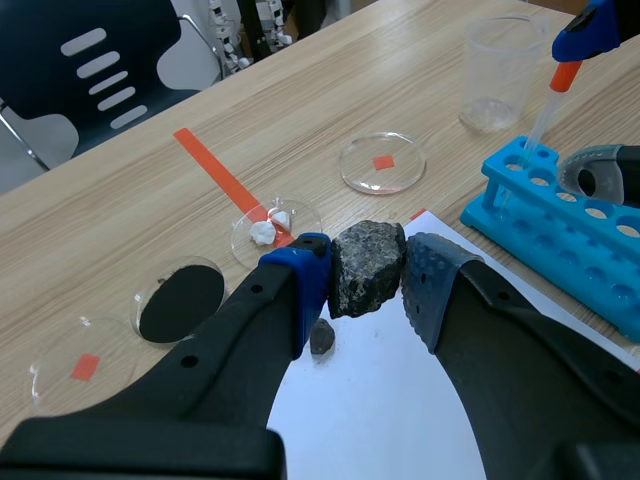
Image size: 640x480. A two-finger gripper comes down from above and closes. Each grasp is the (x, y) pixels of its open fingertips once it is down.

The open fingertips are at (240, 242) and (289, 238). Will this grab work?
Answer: Yes

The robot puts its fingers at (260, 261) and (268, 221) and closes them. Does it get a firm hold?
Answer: No

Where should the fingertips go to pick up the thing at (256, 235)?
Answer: [[239, 231], [289, 248]]

